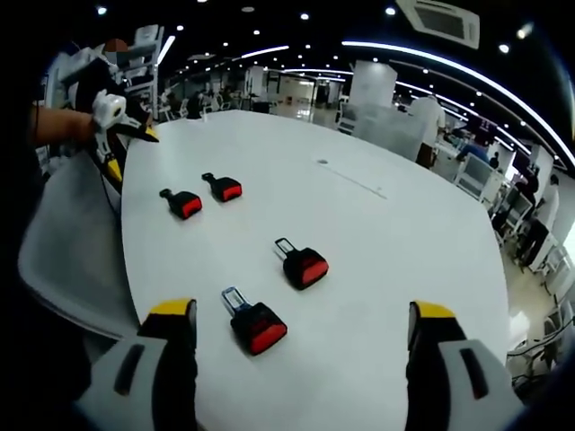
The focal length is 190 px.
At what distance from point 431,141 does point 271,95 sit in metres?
5.367

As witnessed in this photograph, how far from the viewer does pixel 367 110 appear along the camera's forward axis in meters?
1.093

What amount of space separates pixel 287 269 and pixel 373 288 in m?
0.131

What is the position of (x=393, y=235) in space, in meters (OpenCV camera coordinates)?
(0.205, 0.033, 0.355)

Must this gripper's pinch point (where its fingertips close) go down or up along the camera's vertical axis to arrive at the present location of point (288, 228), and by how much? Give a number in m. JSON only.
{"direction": "up", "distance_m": 0.046}

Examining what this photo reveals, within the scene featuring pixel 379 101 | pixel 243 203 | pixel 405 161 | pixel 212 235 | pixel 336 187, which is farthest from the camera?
pixel 379 101

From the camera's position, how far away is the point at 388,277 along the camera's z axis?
27.0cm

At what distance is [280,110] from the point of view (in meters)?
5.206

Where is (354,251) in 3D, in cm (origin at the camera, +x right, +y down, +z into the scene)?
(10.3, 5.4, 30.8)

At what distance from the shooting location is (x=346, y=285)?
0.253 meters

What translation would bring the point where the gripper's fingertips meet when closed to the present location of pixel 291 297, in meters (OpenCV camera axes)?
(-0.007, 0.038, 0.105)

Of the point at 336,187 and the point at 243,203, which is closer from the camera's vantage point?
the point at 243,203

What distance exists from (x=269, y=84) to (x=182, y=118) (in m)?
5.423

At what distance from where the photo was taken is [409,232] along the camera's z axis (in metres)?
0.372

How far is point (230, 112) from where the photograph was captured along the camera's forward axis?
4.997ft

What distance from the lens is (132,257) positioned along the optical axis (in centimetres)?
22.8

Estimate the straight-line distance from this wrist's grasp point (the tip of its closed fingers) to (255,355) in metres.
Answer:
0.103

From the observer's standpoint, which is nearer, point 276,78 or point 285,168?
point 285,168

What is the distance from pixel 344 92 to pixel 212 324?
673.2 centimetres

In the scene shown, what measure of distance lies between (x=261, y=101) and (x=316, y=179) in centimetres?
607.1

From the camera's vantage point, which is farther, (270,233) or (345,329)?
(270,233)

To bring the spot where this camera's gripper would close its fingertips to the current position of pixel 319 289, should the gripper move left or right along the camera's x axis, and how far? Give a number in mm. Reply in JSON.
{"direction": "right", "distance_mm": 31}

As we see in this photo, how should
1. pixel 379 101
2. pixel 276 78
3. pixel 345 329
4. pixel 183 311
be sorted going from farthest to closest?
pixel 276 78
pixel 379 101
pixel 345 329
pixel 183 311

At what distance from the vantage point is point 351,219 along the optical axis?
0.380 m

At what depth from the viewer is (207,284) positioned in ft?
0.743

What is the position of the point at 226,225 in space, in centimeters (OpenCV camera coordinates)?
(-11.8, 1.1, 32.1)

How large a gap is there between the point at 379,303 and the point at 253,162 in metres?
0.496
